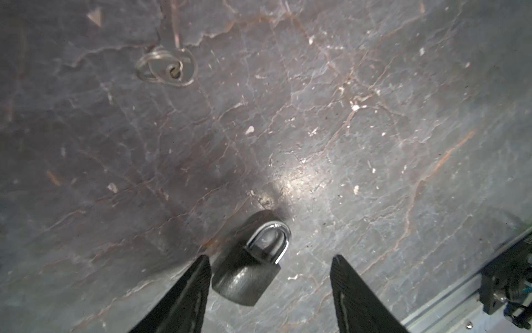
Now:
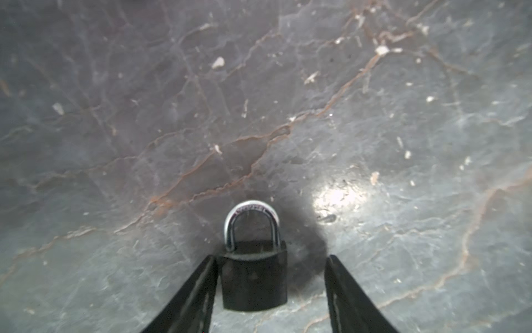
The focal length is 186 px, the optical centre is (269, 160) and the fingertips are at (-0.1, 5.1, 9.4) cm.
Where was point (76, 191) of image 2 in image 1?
[133, 254]
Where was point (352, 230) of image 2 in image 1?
[345, 227]
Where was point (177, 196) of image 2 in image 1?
[223, 235]
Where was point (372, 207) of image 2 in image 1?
[356, 209]
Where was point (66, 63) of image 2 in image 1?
[119, 148]
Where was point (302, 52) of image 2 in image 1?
[308, 115]
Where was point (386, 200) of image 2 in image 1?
[363, 202]
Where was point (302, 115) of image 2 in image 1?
[310, 157]
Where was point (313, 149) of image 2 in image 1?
[318, 179]
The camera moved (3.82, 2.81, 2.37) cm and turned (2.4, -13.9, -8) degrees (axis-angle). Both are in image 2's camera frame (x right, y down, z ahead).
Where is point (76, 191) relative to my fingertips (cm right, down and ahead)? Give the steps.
In image 1: (133, 254)
Lens distortion: small
Without the rotation = (133, 254) rotated by (-2.4, 13.9, 8) degrees = (181, 236)
Parallax in x = 181 - 76 = 105 px
Pixels from centre = 181 - 269 = -88 px
Depth = (focal length * move right - pixels from centre * move ahead) / parallax = (186 * 3.82 - (-88) * 2.37) / 105 = (710.52 - (-208.56)) / 105 = 919.08 / 105 = 8.8 cm
Right of the camera = (x - centre x) * depth / focal length = (76 - 269) * 8.8 / 186 = -9.1 cm
Down from the camera = (y - centre y) * depth / focal length = (191 - 160) * 8.8 / 186 = 1.5 cm
Offset = (right, down, depth) - fingertips = (-9.1, 1.5, 8.8) - (-0.1, 5.1, 9.4) = (-9.0, -3.6, -0.6) cm
Between the fingers? no
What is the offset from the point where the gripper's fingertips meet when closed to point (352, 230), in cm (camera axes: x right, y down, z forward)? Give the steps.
In image 1: (345, 227)
Lens distortion: small
Without the rotation = (345, 227) rotated by (-2.4, 13.9, 8) degrees = (394, 261)
Parallax in x = 394 - 352 = 42 px
Pixels from centre = 394 - 269 = 125 px
Depth = (focal length * move right - pixels from centre * move ahead) / parallax = (186 * 3.82 - 125 * 2.37) / 42 = (710.52 - 296.25) / 42 = 414.27 / 42 = 9.9 cm
Right of the camera ~ 4.4 cm
Down from the camera ~ 3.5 cm
Offset = (right, down, depth) - fingertips = (4.4, 3.5, 9.9) - (-0.1, 5.1, 9.4) = (4.5, -1.6, 0.5) cm
Between the fingers? maybe
